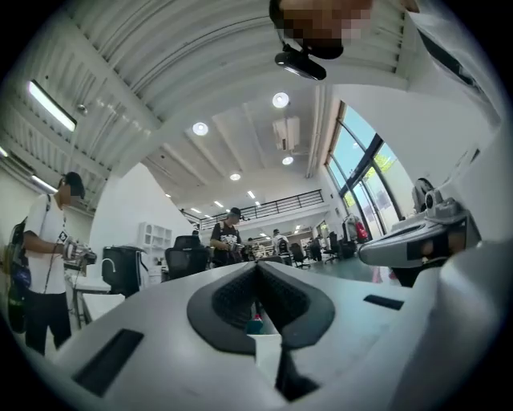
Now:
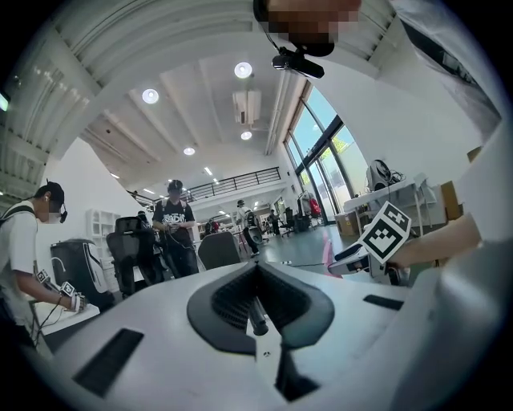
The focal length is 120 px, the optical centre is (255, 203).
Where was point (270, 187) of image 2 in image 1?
[313, 210]
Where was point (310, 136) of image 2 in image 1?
[351, 157]
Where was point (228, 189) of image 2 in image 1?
[270, 212]
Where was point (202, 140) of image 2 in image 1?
[246, 166]
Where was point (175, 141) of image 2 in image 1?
[221, 167]
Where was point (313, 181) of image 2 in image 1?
[358, 202]
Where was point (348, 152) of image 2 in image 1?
[392, 171]
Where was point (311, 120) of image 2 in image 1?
[351, 140]
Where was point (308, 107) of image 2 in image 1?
[346, 128]
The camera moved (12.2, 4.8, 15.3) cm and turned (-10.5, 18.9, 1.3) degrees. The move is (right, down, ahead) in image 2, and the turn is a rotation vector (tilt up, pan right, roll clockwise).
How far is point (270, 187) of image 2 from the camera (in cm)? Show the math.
In image 1: (313, 210)
Lens distortion: small
With the camera's turn undone = (313, 210) rotated by (10.5, -18.9, -1.3) degrees = (270, 187)
Shift in x = 270 - 270 = 0 px, too small to triangulate
Depth ≈ 672.2 cm
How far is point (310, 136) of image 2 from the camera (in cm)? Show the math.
In image 1: (351, 157)
Lens distortion: too large to triangulate
Depth ≈ 387.2 cm
